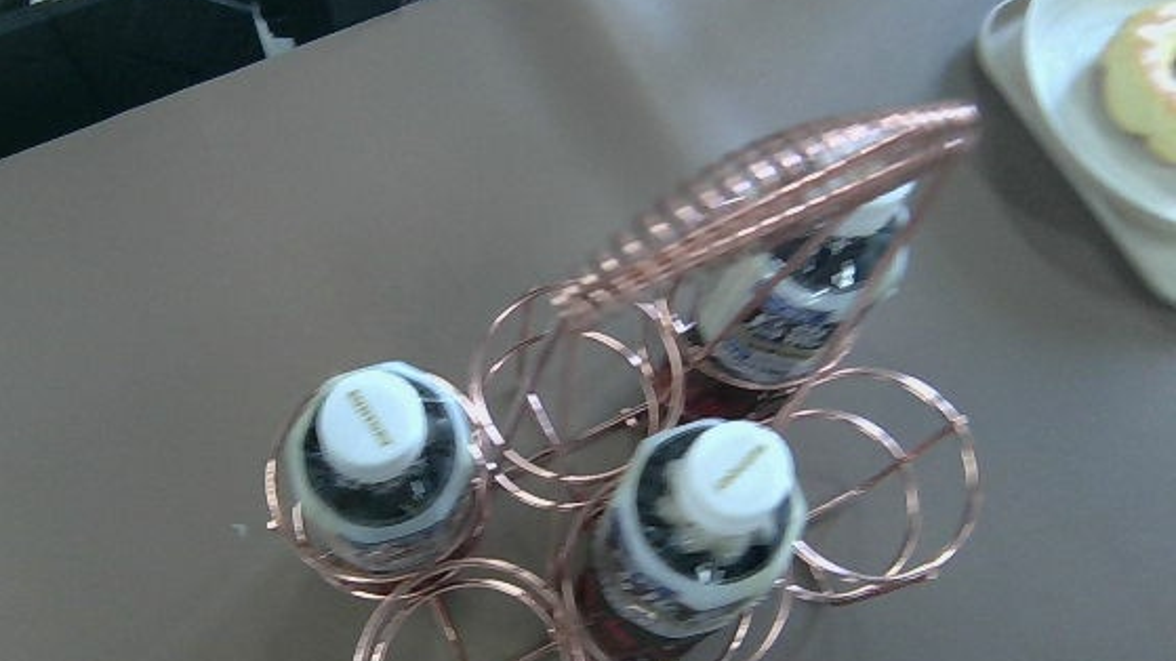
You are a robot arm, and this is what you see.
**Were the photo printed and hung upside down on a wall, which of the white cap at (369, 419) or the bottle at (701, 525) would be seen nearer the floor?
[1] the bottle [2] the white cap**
[2]

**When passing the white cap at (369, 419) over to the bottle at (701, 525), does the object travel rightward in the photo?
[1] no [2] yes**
[2]

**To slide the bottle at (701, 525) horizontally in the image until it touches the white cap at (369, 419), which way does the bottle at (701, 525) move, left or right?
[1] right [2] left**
[2]

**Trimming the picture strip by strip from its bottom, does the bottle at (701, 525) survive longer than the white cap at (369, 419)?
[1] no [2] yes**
[1]

